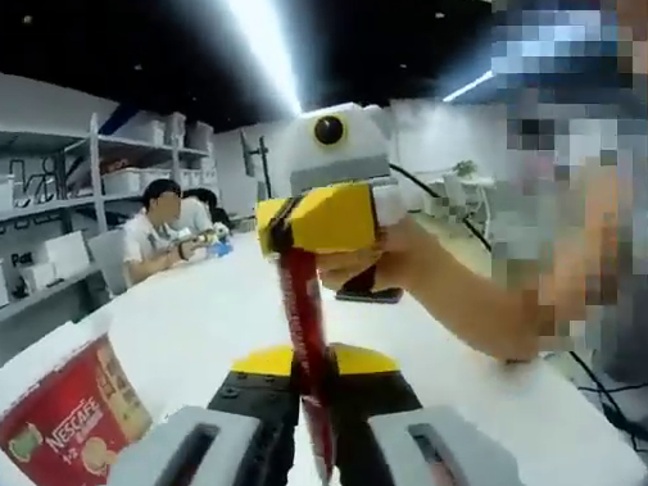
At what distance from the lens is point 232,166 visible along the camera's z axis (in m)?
4.911

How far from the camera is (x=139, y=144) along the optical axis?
7.594 feet

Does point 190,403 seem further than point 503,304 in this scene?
Yes

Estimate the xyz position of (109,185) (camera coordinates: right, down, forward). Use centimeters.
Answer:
(-220.9, -54.0, 211.2)

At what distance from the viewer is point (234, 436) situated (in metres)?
0.050

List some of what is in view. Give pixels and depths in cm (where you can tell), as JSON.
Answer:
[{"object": "red box", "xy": [69, 430]}, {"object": "counter", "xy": [217, 321], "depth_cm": 65.1}]

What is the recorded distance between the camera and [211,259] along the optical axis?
51.40 inches

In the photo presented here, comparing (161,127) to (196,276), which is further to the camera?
(161,127)

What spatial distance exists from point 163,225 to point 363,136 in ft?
4.923

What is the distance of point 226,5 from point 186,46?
738 millimetres

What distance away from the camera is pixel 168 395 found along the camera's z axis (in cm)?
36.7

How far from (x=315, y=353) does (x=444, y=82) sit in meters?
5.130

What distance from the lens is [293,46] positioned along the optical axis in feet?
8.159

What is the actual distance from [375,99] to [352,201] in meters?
5.387

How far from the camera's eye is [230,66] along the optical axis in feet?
8.657

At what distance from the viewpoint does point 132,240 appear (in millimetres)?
1178

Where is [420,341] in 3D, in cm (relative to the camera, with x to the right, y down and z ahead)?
(17.5, 18.4, 45.6)

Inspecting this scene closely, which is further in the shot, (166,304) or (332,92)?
(332,92)
